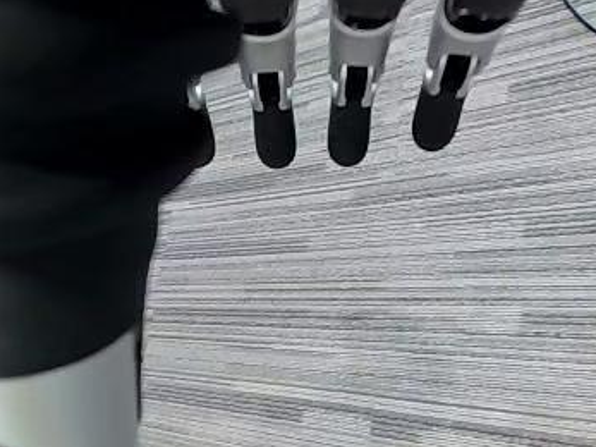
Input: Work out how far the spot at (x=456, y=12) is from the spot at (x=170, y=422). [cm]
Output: 81.4
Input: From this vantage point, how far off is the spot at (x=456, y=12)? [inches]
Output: 5.0
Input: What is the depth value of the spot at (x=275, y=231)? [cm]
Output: 83.5
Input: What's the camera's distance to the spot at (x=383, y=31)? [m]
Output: 0.150
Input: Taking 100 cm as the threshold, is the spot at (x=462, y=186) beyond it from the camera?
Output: No
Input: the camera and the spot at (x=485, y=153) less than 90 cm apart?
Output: Yes
